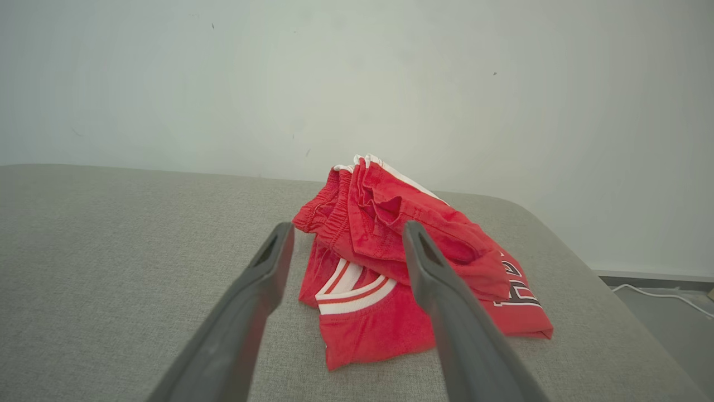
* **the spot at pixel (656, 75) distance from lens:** 542 millimetres.
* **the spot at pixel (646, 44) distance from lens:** 517 millimetres.
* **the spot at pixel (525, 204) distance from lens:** 684 millimetres.
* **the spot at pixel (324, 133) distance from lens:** 610 millimetres.
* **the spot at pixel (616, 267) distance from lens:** 783 millimetres.
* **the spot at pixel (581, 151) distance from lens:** 621 millimetres.
